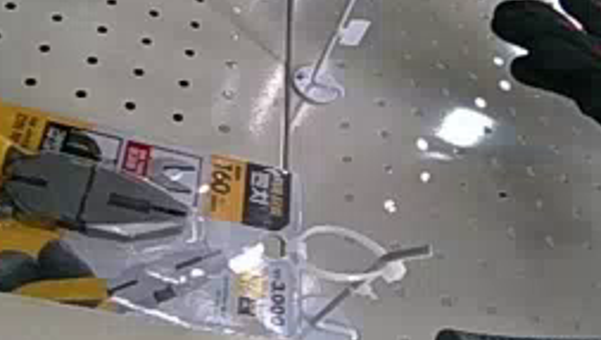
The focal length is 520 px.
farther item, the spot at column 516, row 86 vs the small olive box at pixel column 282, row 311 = Not found.
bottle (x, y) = Bottle not found.
pegboard pixel = column 502, row 203
closer one (the spot at column 462, row 93, the spot at column 530, row 250) = The spot at column 530, row 250.
